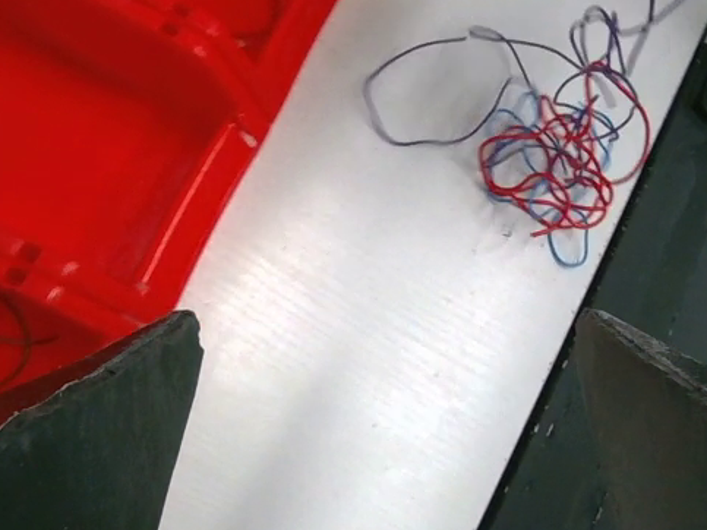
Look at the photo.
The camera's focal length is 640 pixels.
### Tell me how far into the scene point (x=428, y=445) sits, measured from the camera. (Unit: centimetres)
Around 36.0 centimetres.

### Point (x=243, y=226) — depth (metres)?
It's roughly 0.354 metres from the lens.

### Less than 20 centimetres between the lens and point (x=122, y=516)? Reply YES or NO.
YES

